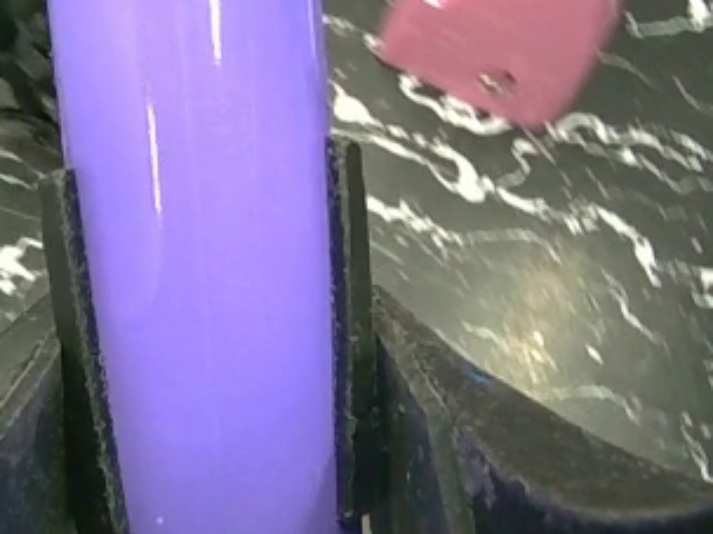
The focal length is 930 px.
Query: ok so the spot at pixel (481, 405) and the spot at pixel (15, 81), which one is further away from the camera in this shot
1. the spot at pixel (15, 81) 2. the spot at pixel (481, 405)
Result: 1.
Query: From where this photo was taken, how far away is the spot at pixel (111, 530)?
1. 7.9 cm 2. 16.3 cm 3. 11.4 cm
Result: 3.
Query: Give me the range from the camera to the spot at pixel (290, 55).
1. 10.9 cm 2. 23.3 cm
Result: 1.
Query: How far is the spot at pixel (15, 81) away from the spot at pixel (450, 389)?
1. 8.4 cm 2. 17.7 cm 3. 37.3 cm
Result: 3.
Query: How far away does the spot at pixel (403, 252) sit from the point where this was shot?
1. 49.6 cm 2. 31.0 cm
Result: 1.
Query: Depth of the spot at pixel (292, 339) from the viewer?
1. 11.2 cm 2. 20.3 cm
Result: 1.
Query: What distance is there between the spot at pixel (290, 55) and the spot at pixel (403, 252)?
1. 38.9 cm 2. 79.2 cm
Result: 1.
